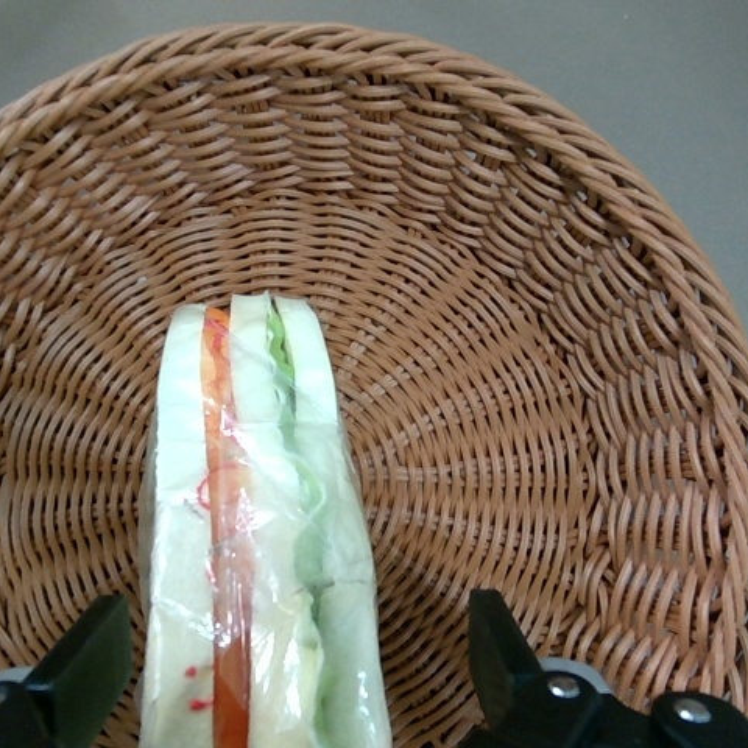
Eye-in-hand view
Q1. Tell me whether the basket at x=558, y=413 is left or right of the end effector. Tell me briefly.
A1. Right, no doubt.

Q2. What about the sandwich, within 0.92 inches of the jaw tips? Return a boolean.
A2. False

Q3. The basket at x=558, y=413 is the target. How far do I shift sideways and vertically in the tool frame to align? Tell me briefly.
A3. You'd move 3.6 inches to the right and 1.2 inches up.

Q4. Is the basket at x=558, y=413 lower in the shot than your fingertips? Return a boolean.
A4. False.

